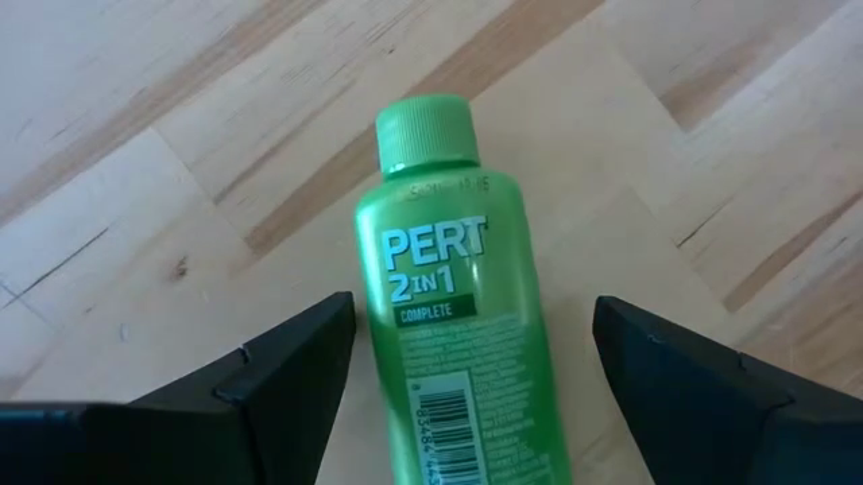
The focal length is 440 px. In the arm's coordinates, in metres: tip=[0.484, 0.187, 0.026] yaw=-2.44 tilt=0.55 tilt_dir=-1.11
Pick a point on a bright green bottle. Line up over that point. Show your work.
Bright green bottle: at (445, 310)
Going straight down, the gripper lands at: (474, 322)
Offset right in the picture ≈ -0.012 m
Offset up in the picture ≈ 0.002 m
Picture right, in the arm's axes = (cos(yaw), sin(yaw)) = (cos(-2.44), sin(-2.44)) = (-0.764, -0.645)
Picture up, in the arm's axes = (-sin(yaw), cos(yaw)) = (0.645, -0.764)
Move = offset right * picture right + offset up * picture up = -0.012 * (-0.764, -0.645) + 0.002 * (0.645, -0.764) = (0.010, 0.006) m
Goal = tip + move = (0.484, 0.187) + (0.010, 0.006) = (0.494, 0.193) m
Length of the move = sqrt(0.010^2 + 0.006^2) = 0.012 m
Lined up already (within 0.02 m)? 0.012 < 0.02, so yes
